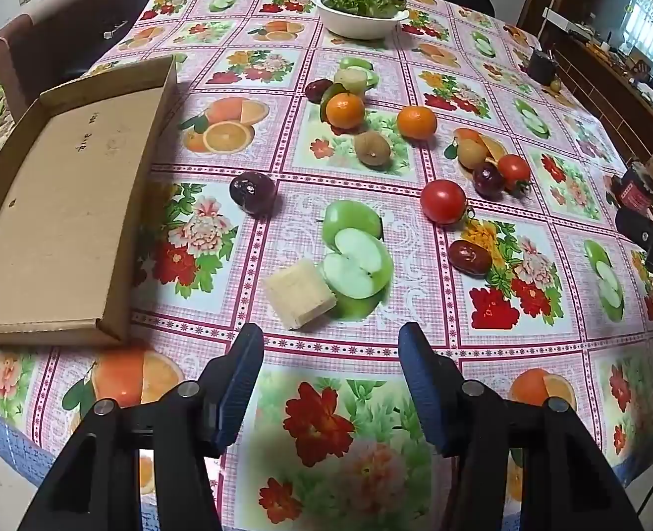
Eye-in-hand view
Input: Find the depth of point (279, 318). Tell me briefly.
Output: 16.2 cm.
Input: Quick one: how much further out is point (326, 115) than point (92, 294)? Answer in a sentence.
Output: The gap is 9.7 cm.
Input: Could you work out the distance between point (129, 92) and point (279, 318)? Tell me briefly.
Output: Around 32.6 cm, point to point.
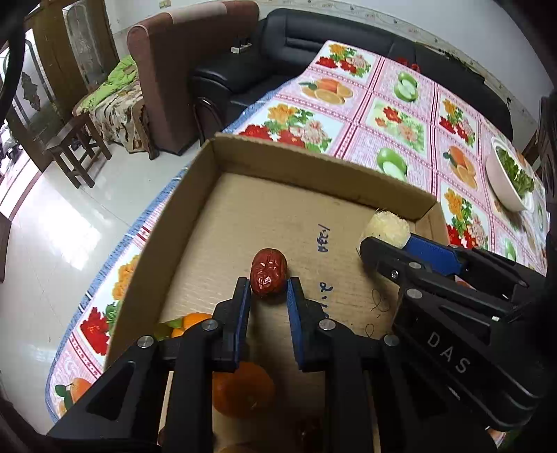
Input: Find the depth of point (105, 174). Tell me briefly.
Output: 126.9 cm.
Input: Quick one: how much further out is point (409, 116) than point (204, 153)? Answer in a sentence.
Output: The gap is 10.5 cm.
Input: Could you work out the distance between point (105, 174) and point (218, 381)? Tell me briefly.
Output: Around 177.3 cm, point to point.
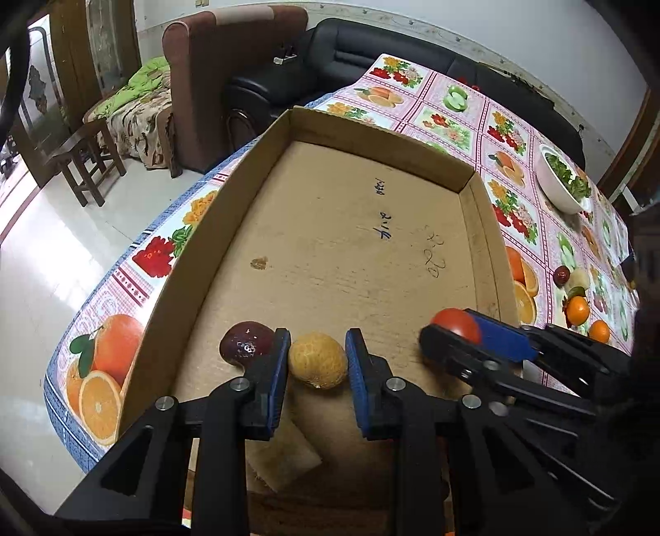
Input: Find the depth of point (233, 137). Tell me briefly.
Output: 120.0 cm.
Input: Could you work out the distance between point (100, 274) and point (364, 466)? Tell me briefly.
Output: Around 142.4 cm, point to point.
